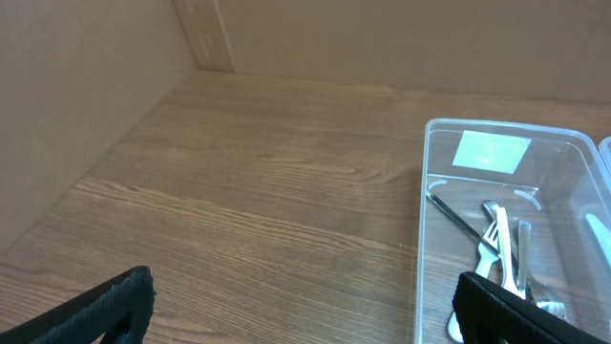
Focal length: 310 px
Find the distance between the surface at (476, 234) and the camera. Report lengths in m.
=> 0.389 metres
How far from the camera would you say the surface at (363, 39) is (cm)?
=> 59.9 centimetres
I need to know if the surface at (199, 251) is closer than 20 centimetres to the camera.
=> no
